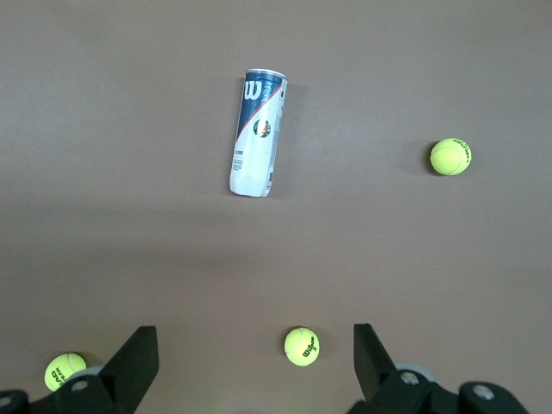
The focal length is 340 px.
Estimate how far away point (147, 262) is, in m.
0.650
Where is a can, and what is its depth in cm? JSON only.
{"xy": [263, 97], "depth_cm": 54.7}
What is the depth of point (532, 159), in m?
0.638
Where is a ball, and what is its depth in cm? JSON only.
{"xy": [451, 154], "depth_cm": 57.9}
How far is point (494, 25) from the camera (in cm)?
60.2
